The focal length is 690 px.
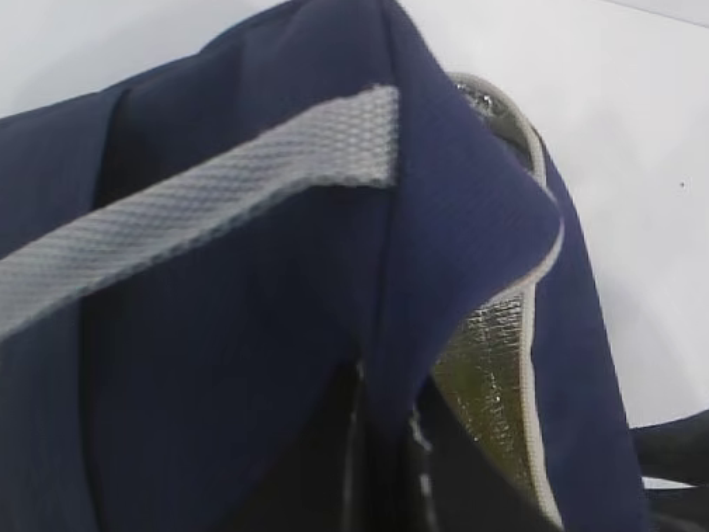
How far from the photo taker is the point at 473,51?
496 mm

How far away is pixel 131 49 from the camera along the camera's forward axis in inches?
14.71

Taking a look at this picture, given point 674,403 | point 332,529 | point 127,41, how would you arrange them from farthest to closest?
point 674,403 > point 127,41 > point 332,529

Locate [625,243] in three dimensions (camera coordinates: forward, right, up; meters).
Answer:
(0.523, 0.206, 0.017)

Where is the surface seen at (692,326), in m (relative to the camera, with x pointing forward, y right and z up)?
(0.536, 0.262, -0.046)

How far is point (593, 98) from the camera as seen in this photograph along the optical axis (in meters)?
0.547

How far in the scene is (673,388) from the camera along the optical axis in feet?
1.669

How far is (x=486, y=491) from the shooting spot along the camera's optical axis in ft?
0.259

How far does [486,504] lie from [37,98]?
0.337 meters

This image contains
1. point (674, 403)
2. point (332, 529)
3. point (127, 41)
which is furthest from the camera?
point (674, 403)

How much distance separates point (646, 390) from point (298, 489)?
0.472 metres

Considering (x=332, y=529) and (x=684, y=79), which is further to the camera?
(x=684, y=79)

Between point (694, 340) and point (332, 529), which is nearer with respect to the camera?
point (332, 529)

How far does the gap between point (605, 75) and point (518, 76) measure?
0.099 m

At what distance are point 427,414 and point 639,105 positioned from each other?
0.551 meters

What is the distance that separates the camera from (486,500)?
0.077 m

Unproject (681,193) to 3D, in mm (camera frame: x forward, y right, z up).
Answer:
(571, 272, 61)

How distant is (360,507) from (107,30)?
35.6 centimetres

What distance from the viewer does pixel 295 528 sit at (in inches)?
2.84

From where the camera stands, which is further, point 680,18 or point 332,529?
point 680,18

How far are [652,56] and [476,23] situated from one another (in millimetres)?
194

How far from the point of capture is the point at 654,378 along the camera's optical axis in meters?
0.502

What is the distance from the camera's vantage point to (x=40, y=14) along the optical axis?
14.02 inches
